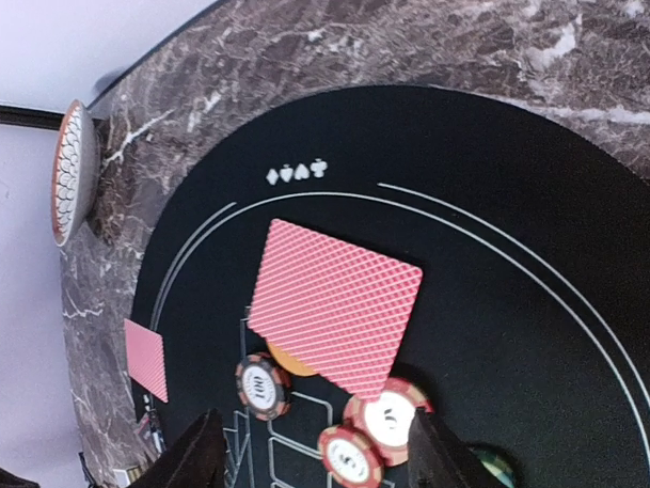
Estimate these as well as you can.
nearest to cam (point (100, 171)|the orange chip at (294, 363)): the orange chip at (294, 363)
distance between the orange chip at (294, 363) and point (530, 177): 14.0 centimetres
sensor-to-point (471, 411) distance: 12.8 centimetres
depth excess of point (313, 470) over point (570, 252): 7.0 centimetres
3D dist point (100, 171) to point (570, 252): 47.9 centimetres
